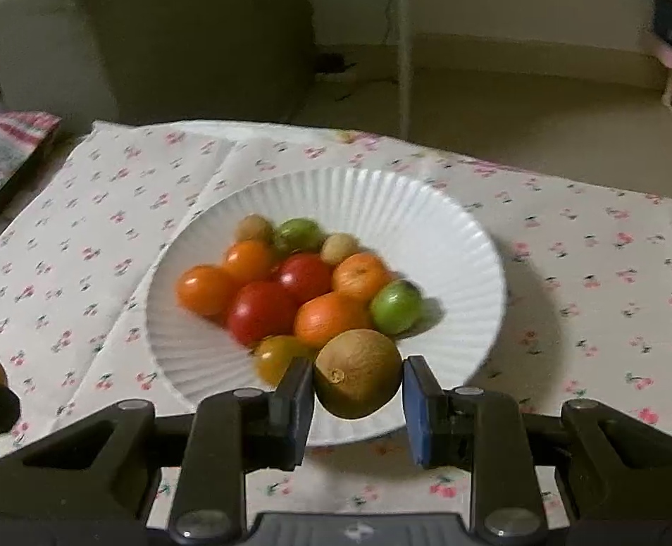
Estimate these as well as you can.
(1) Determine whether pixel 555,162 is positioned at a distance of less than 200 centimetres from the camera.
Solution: yep
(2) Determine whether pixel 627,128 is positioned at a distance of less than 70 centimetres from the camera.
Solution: nope
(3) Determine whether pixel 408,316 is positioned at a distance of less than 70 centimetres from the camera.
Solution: yep
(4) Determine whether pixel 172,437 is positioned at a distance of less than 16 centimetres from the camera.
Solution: yep
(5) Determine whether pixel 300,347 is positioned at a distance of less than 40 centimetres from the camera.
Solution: yep
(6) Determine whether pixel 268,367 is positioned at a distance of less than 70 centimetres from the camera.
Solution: yep
